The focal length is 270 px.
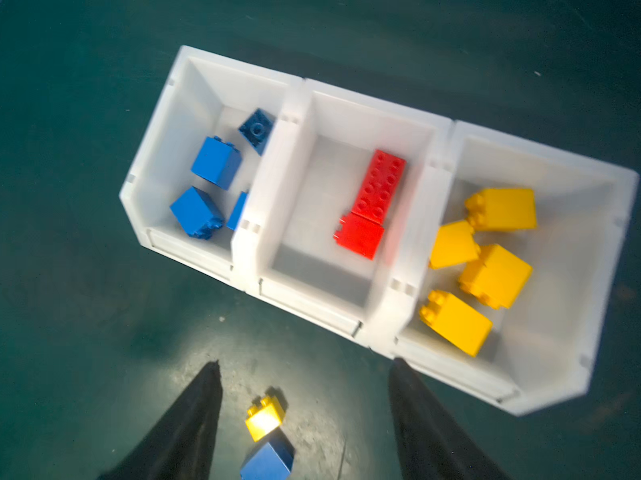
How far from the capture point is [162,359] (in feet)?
0.925

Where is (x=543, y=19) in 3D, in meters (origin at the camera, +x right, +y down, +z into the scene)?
(0.235, -0.220, 0.294)

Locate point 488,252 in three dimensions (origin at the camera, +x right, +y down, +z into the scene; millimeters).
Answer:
(143, 9, 245)

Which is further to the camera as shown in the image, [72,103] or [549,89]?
[72,103]

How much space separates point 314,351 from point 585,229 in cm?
23.5

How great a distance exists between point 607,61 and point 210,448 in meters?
0.445

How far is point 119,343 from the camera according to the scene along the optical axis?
0.935 feet

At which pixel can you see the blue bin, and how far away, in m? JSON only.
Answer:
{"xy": [157, 137], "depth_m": 0.222}

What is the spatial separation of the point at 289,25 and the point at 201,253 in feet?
0.882

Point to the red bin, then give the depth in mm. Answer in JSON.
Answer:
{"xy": [369, 105], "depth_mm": 215}

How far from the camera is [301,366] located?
0.276 meters

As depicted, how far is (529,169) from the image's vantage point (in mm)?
222

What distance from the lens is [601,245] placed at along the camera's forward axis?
0.198m

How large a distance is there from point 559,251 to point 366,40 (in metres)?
0.268

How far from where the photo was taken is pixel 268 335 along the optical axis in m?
0.280

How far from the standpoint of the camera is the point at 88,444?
10.95 inches

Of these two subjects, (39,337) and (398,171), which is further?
(39,337)

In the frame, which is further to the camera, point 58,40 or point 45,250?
point 58,40

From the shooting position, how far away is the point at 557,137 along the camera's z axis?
283 millimetres
